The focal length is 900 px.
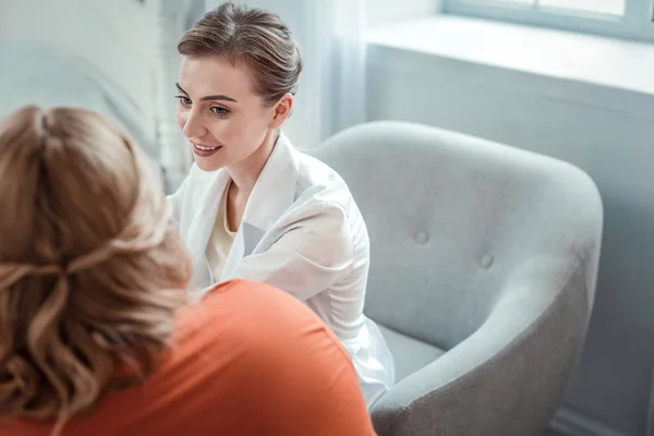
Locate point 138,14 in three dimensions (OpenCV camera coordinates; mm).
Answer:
(-499, -539, 2389)

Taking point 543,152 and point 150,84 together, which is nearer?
point 543,152

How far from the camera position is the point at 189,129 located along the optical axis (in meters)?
1.45

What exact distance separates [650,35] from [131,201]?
5.19 feet

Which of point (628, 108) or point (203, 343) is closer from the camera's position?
point (203, 343)

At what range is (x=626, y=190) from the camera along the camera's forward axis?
1.85 metres

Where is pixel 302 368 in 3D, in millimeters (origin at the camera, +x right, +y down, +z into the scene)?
(-27, 168, 1000)

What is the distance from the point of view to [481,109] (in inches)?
79.8

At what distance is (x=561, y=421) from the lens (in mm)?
2139

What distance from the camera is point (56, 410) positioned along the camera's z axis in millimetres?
857

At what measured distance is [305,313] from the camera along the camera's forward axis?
1063 millimetres

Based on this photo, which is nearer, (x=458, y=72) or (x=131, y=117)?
(x=458, y=72)

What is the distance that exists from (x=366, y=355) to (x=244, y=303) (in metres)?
0.58

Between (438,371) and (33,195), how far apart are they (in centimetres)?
78

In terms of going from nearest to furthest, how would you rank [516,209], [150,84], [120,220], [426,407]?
[120,220]
[426,407]
[516,209]
[150,84]

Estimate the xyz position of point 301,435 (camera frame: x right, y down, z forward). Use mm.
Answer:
(-29, 242, 1003)

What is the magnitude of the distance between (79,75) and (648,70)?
1442 millimetres

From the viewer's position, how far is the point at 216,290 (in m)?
1.05

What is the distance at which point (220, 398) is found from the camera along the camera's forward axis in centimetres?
94

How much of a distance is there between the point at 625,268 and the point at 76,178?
1.38 m

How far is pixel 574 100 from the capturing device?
1867 millimetres

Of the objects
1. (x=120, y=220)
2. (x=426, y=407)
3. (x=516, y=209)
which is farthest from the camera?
(x=516, y=209)

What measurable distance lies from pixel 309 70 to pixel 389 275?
54cm
